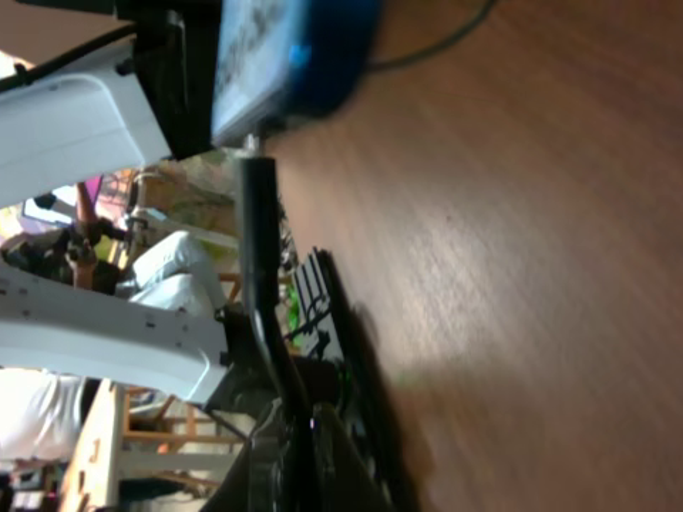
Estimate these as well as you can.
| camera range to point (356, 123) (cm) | 65.3 |
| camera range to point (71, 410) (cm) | 208.3 |
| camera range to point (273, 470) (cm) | 6.4 |
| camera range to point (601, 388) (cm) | 30.1 |
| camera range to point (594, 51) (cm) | 36.8 |
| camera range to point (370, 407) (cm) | 46.3 |
